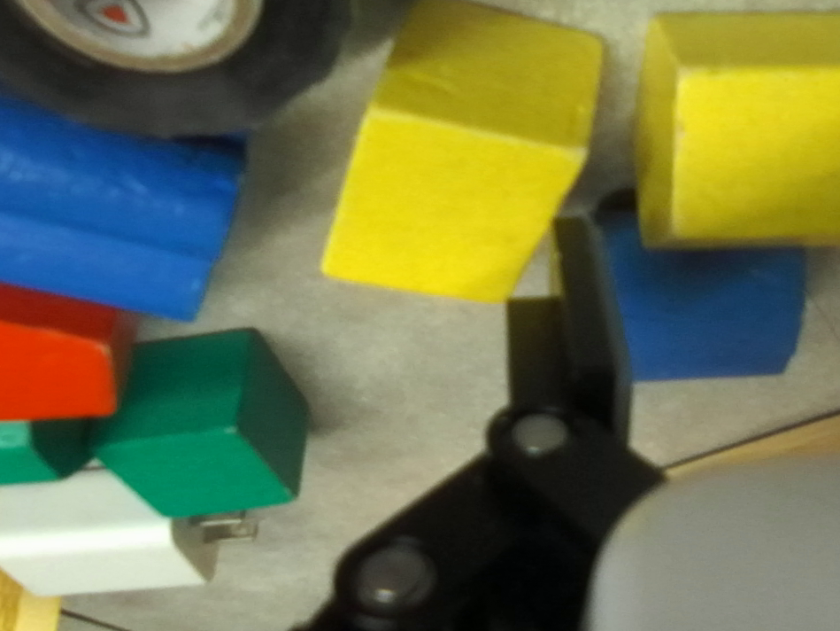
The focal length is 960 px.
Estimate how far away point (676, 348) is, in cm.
18.8
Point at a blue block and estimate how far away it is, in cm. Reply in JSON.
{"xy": [88, 213], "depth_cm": 14.2}
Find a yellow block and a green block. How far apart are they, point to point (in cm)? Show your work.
Yellow block: at (477, 122), depth ≈ 13.8 cm
Green block: at (205, 432), depth ≈ 21.1 cm
Offset across the image ≈ 8.7 cm
Depth offset = 21.1 - 13.8 = 7.3 cm
Distance = sqrt(offset across the image^2 + depth offset^2) = sqrt(8.7^2 + 7.3^2) = 11.4 cm
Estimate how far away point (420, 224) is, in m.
0.152
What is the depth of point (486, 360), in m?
0.245
